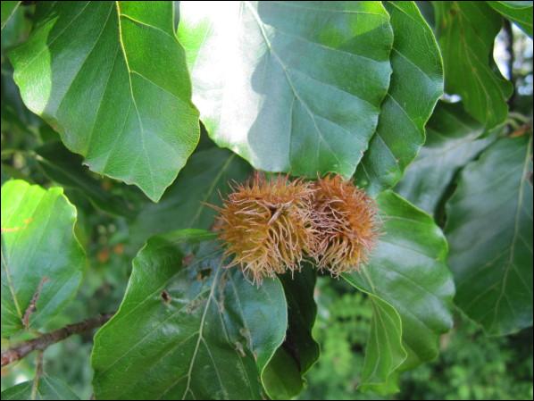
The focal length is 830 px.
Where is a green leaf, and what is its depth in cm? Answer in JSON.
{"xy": [188, 326], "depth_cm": 24.3}
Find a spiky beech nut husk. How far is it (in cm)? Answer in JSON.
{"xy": [267, 225], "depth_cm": 22.3}
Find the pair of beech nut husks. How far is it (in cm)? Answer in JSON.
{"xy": [296, 226], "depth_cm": 22.3}
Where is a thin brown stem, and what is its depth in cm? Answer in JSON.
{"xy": [37, 374], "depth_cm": 26.4}
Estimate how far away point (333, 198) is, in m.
0.229
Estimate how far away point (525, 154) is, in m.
0.312
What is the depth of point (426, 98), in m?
0.224
